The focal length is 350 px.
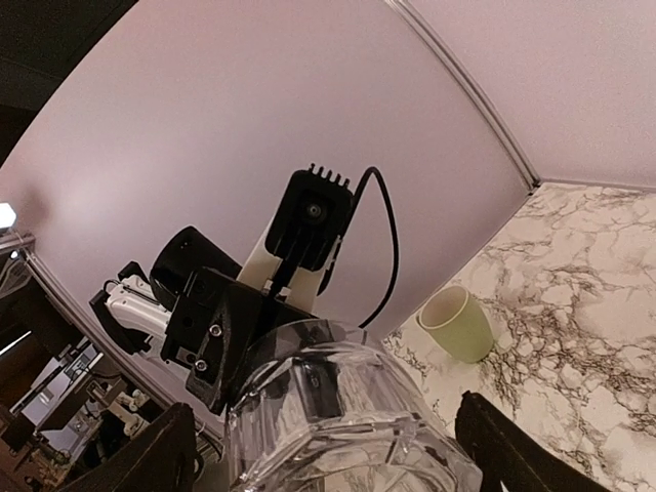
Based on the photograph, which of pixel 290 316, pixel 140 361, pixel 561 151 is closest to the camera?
pixel 290 316

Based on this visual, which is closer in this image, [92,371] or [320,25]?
[320,25]

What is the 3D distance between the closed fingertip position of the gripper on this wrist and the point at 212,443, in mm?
823

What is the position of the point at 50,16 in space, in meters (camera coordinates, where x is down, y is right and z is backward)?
(-1.751, -2.075, -1.782)

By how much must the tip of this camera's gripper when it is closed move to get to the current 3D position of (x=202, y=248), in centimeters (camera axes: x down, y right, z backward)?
(-4.8, -9.5, -18.2)

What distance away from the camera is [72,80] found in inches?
23.58

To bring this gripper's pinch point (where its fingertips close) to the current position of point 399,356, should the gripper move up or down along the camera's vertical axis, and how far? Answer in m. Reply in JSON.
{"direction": "down", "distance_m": 0.155}

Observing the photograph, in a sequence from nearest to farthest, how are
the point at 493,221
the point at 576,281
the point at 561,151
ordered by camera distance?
the point at 576,281 < the point at 561,151 < the point at 493,221

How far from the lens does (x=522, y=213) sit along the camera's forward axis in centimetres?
66.2

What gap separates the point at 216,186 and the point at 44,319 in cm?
64.8

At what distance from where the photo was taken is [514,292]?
0.513 metres

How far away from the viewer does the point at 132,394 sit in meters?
1.163

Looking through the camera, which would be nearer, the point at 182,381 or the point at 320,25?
the point at 320,25

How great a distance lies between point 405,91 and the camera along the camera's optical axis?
69.4cm

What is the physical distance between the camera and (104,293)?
410 millimetres

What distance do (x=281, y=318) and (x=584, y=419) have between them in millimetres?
341

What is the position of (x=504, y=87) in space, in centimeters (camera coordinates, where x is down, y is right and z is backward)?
(-31.8, 37.8, -60.7)

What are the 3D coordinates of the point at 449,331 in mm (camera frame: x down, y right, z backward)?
(115, 171, -435)

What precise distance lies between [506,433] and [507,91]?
28.92 inches

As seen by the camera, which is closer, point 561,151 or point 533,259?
point 533,259

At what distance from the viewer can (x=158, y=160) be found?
661 mm

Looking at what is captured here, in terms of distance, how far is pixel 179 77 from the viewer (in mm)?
633

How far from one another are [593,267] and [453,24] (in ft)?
1.725

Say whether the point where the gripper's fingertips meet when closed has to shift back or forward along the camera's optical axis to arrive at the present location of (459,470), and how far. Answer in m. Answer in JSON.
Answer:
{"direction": "back", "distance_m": 0.022}

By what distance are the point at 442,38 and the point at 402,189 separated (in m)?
0.356

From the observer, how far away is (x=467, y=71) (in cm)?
67.5

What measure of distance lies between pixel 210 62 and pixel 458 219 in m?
0.633
